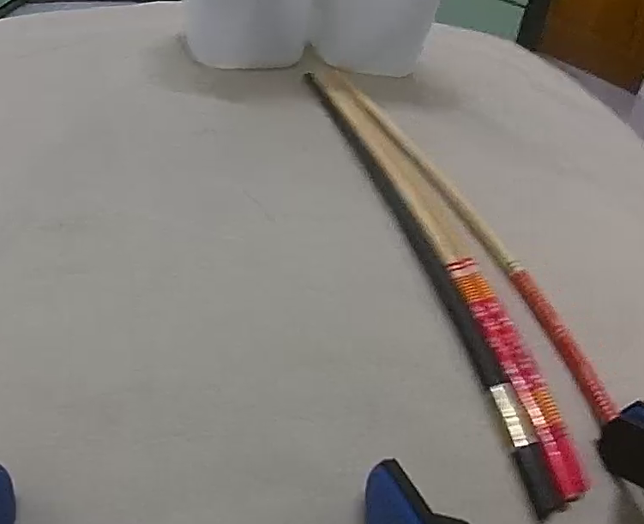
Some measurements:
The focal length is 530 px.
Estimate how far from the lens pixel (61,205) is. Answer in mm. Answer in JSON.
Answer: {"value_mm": 172}
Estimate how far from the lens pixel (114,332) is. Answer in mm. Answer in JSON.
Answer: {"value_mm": 138}
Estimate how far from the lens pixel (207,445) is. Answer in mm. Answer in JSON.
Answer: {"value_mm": 120}
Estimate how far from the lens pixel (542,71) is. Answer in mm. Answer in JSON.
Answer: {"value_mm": 409}
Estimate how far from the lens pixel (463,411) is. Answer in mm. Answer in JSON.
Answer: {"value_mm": 144}
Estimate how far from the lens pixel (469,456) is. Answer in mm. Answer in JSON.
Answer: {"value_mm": 134}
